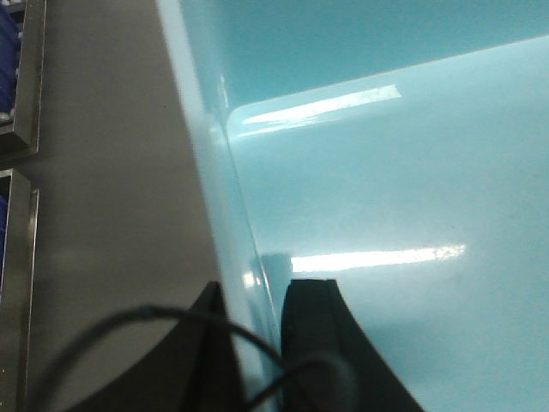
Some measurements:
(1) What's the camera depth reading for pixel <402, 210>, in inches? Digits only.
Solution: 7.3
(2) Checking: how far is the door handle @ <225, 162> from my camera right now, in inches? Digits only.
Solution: not in the image
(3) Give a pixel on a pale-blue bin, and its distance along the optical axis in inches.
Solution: <386, 171>, 7.5 inches
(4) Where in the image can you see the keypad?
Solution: not in the image
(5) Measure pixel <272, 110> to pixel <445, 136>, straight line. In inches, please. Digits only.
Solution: 3.1
